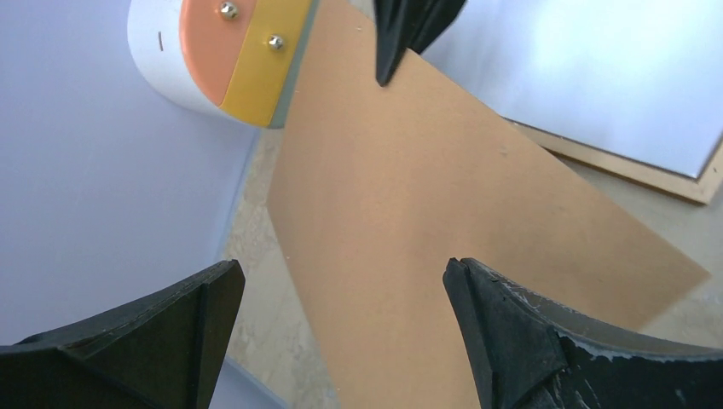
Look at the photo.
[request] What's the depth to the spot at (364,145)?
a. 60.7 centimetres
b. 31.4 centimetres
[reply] b. 31.4 centimetres
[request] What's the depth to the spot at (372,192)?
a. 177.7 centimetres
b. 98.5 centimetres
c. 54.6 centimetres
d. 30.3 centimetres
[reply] d. 30.3 centimetres
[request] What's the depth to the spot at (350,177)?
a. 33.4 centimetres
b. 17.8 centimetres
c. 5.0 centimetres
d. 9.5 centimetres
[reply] a. 33.4 centimetres
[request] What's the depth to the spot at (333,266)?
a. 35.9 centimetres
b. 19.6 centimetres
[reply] a. 35.9 centimetres
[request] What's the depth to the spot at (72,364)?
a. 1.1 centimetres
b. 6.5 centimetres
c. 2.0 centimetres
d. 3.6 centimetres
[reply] b. 6.5 centimetres
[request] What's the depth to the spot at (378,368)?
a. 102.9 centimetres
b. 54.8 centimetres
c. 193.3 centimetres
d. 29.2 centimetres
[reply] d. 29.2 centimetres
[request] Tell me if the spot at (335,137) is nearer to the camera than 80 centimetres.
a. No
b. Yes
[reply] b. Yes
